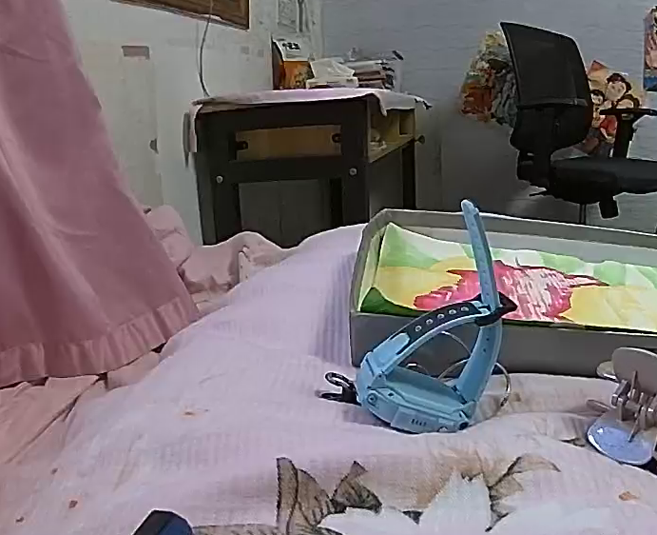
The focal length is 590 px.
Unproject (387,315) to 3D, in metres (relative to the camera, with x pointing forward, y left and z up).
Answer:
(0.308, -0.031, -0.025)

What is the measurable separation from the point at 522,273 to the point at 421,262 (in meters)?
0.086

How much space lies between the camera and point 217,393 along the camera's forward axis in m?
0.286

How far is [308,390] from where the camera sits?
289mm

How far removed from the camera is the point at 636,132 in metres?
2.055

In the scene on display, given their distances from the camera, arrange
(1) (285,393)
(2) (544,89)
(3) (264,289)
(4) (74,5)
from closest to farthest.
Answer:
(1) (285,393) → (3) (264,289) → (4) (74,5) → (2) (544,89)

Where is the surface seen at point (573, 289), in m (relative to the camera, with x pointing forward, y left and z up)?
(0.441, -0.196, -0.015)

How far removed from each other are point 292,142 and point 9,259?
2.499ft

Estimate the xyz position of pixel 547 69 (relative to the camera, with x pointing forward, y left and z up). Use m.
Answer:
(1.874, -0.730, 0.718)

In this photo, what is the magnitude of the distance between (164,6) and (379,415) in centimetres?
109.8

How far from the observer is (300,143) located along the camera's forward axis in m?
1.217

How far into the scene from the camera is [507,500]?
7.21 inches

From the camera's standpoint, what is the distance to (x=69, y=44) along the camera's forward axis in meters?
0.617

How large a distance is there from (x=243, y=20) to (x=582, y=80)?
1265mm

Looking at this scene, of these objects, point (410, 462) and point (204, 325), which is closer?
point (410, 462)

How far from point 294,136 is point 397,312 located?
959mm

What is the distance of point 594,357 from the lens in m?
0.293

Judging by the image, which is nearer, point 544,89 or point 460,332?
point 460,332

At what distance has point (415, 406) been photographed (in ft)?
0.843

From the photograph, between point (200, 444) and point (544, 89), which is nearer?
point (200, 444)

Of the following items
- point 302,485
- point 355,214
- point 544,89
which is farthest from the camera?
point 544,89

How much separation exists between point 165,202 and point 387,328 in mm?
920

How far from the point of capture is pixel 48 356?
599 millimetres
